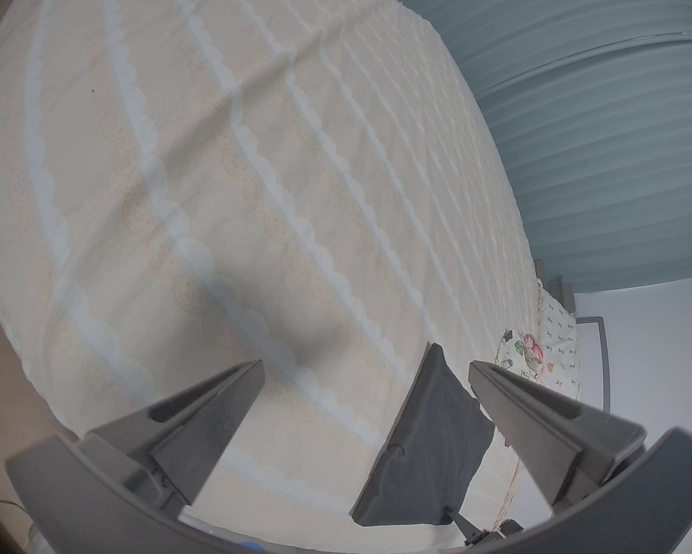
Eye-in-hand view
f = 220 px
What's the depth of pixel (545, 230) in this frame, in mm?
1190mm
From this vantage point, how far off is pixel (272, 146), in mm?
161mm
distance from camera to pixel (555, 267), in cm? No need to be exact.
133cm
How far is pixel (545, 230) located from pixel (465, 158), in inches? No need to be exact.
52in
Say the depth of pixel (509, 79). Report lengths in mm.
766mm
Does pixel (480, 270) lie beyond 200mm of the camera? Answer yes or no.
Yes
